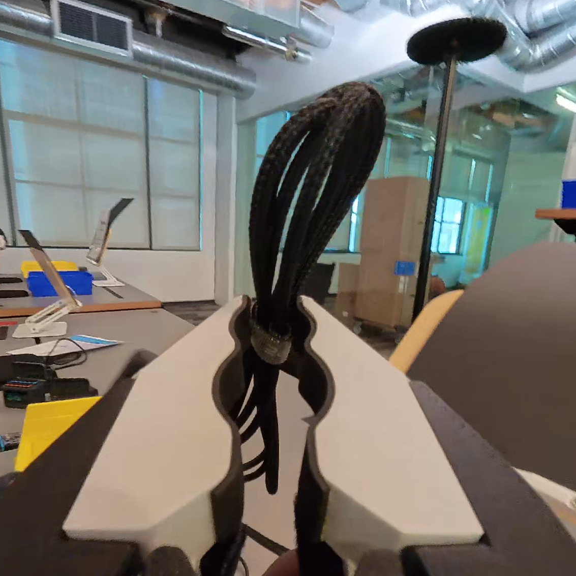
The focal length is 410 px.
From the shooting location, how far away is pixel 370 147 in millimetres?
118

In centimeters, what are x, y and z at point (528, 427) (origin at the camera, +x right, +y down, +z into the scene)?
(24.6, 14.7, 41.7)

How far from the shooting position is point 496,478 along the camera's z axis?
0.07 meters

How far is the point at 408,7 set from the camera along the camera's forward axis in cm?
327.7

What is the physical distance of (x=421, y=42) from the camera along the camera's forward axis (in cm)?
194.8

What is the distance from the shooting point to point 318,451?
0.241 ft

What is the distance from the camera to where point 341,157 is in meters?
0.12

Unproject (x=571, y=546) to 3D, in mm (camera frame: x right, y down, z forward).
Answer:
(43, 40, 59)

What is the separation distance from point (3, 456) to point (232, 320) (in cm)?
76.0

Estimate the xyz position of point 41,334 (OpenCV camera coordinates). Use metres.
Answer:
(-0.904, 0.180, 1.446)

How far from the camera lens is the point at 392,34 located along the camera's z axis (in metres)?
3.66

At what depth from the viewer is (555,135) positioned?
459.8 cm

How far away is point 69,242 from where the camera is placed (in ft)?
16.08
